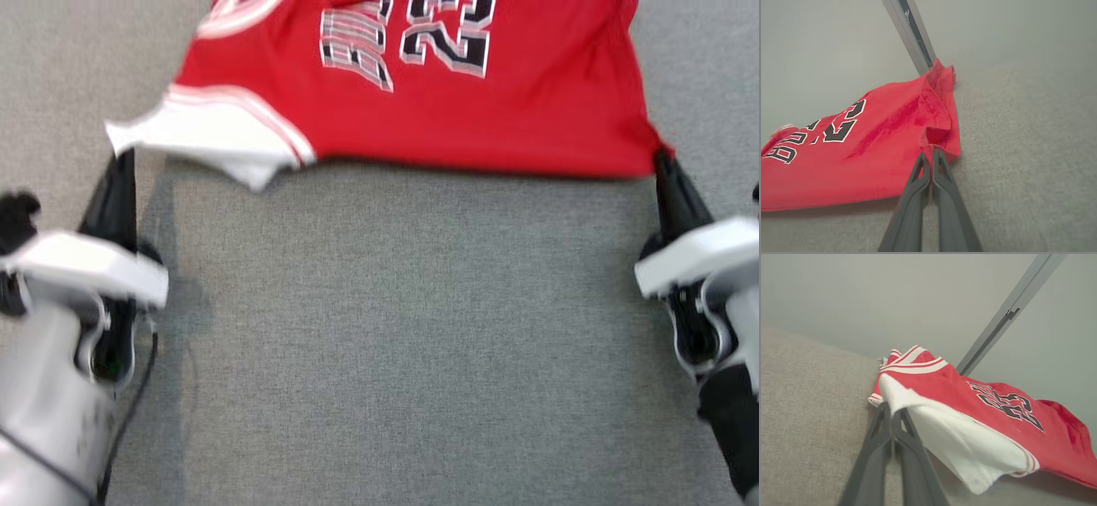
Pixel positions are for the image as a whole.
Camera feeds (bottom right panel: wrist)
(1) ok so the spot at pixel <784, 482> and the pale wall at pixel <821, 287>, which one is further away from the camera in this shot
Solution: pale wall at pixel <821, 287>
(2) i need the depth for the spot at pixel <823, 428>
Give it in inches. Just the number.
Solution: 5.8
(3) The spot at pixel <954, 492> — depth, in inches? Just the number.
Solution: 6.4
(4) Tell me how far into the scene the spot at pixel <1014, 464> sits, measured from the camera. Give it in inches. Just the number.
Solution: 5.7
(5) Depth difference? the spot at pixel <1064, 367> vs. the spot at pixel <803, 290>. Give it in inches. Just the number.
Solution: 12.5
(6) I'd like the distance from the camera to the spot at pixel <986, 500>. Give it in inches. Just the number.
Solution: 6.9
